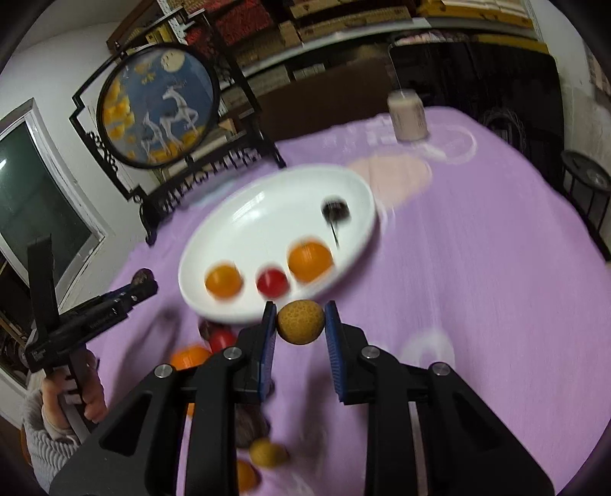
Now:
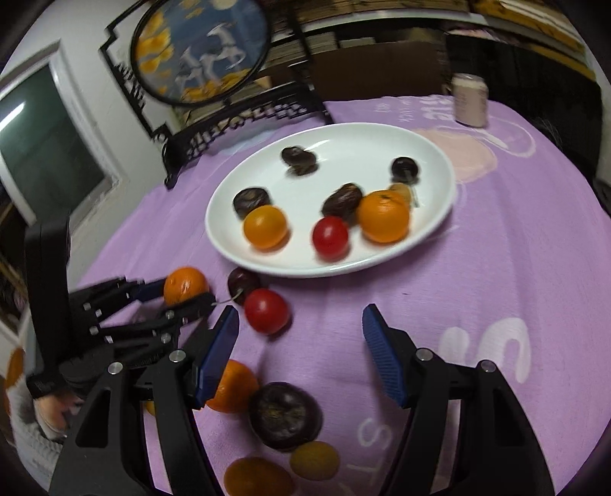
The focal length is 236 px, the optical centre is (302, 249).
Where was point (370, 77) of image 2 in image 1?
[325, 104]
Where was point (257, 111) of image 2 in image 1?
[217, 164]
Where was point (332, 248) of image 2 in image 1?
[273, 292]
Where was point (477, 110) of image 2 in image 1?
[414, 126]
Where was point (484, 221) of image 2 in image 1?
[409, 242]
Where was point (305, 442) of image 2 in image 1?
[255, 439]
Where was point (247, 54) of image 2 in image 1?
[199, 113]
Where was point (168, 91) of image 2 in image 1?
[136, 156]
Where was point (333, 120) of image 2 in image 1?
[285, 163]
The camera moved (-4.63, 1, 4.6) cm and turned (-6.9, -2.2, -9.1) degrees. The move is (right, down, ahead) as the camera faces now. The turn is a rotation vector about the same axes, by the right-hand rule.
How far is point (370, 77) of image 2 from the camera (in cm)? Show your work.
Same point in image 1: (325, 104)
Lens distortion: too large to triangulate
Estimated depth ≈ 81.4 cm
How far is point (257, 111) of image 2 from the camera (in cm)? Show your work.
Same point in image 1: (217, 164)
Lens distortion: too large to triangulate
Estimated depth ≈ 44.3 cm
